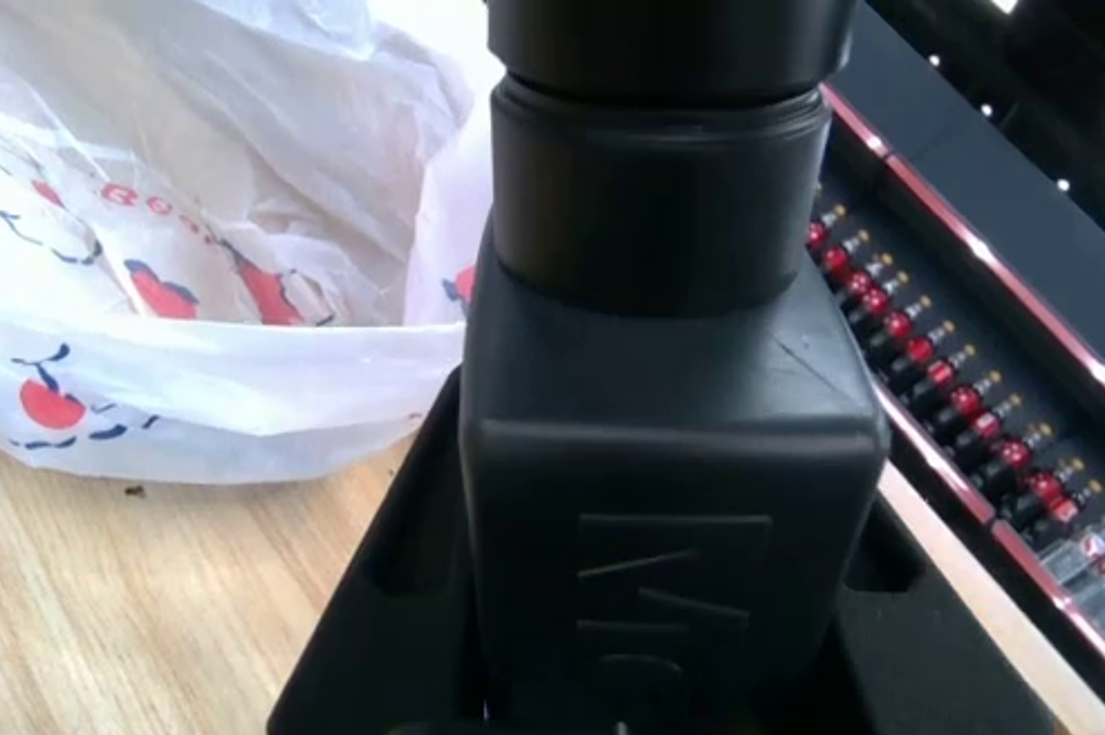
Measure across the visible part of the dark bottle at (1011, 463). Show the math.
Actual span ≈ 20.5 cm
Endpoints: (977, 487), (1053, 435)
Span in pixels = √((1053 - 977)² + (487 - 435)²) = 92 px
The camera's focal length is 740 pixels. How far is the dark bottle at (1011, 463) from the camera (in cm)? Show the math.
Depth = focal length × actual span / span in pixels = 740 × 20.5 / 92 = 164.9 cm
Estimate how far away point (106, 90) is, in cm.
34.8
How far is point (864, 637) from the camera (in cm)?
7.3
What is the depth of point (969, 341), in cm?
174.1
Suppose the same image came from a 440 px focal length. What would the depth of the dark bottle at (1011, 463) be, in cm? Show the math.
Depth = focal length × actual span / span in pixels = 440 × 20.5 / 92 = 98.0 cm
